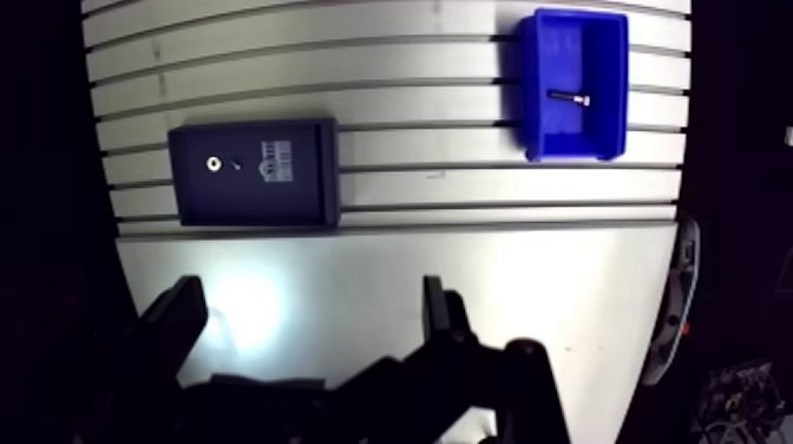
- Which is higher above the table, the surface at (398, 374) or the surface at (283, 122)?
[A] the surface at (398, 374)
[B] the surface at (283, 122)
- [A] the surface at (398, 374)
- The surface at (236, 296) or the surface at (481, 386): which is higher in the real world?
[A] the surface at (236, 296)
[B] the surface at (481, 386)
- [B] the surface at (481, 386)
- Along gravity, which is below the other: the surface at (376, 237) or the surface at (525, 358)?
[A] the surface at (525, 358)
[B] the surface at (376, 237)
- [B] the surface at (376, 237)
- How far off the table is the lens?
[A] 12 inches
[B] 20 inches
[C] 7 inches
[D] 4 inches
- [B] 20 inches
